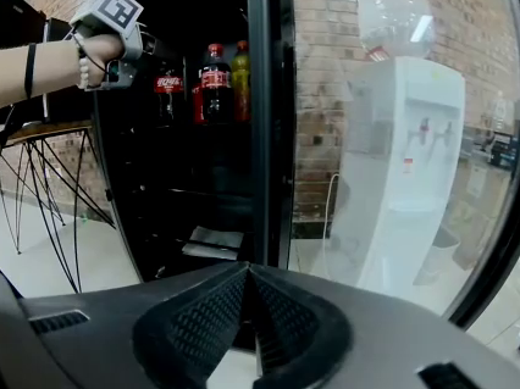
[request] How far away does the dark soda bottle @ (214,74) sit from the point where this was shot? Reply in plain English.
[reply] The dark soda bottle @ (214,74) lies at roughly 333 mm from the camera.
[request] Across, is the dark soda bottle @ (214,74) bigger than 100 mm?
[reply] No
